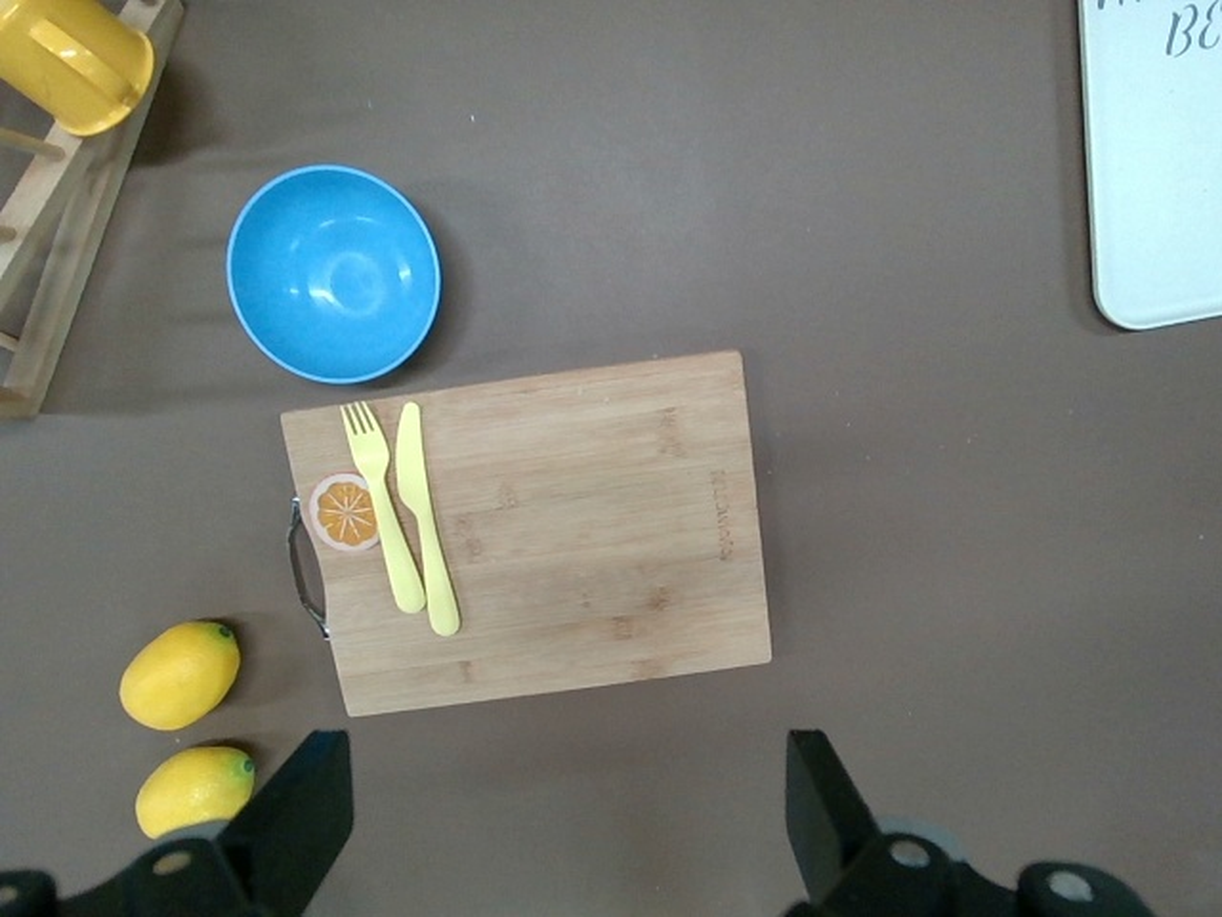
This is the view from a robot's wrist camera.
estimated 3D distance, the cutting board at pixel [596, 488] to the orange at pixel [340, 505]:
184 millimetres
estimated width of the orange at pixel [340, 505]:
46 millimetres
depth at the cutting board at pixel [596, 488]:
533 millimetres
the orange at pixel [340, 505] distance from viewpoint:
530 millimetres
